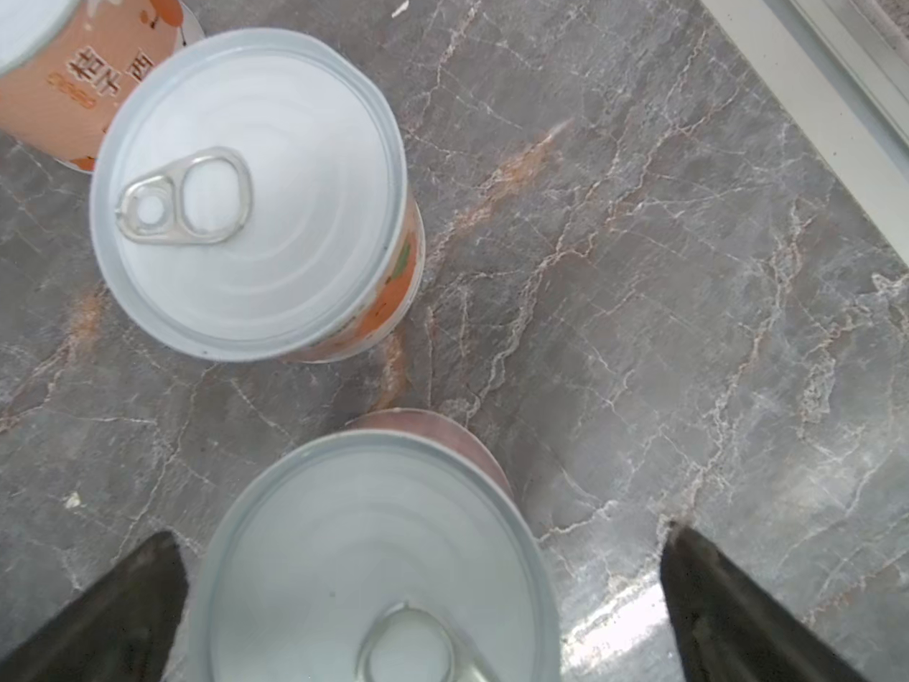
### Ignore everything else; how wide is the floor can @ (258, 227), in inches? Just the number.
3.0

